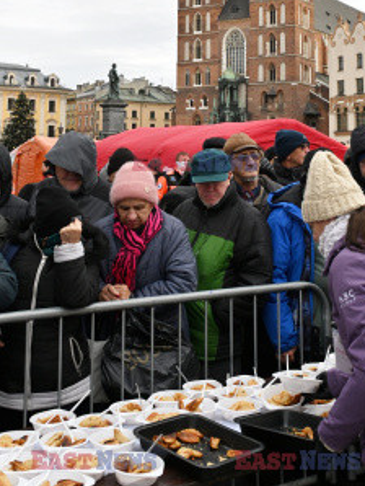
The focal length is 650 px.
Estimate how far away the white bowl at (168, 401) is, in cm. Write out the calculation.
Endpoints: (148, 398), (189, 400)
Actual size: about 19.1 cm
Size in pixels = sqrt((189 - 148)^2 + (400 - 398)^2) = 41 px
Distance = focal length * actual size / size in pixels = 650 * 19.1 / 41 = 302.8 cm
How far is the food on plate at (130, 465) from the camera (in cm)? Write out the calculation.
Endpoints: (114, 462), (151, 469)
Actual size: about 13.9 cm
Size in pixels = sqrt((151 - 114)^2 + (469 - 462)^2) = 38 px
Distance = focal length * actual size / size in pixels = 650 * 13.9 / 38 = 237.8 cm
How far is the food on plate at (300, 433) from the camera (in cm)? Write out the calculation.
Endpoints: (289, 432), (313, 434)
Actual size: about 10.3 cm
Size in pixels = sqrt((313 - 289)^2 + (434 - 432)^2) = 24 px
Distance = focal length * actual size / size in pixels = 650 * 10.3 / 24 = 279.0 cm
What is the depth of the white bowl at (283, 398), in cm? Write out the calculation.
Endpoints: (261, 398), (298, 394)
Actual size: about 18.1 cm
Size in pixels = sqrt((298 - 261)^2 + (398 - 394)^2) = 37 px
Distance = focal length * actual size / size in pixels = 650 * 18.1 / 37 = 318.0 cm
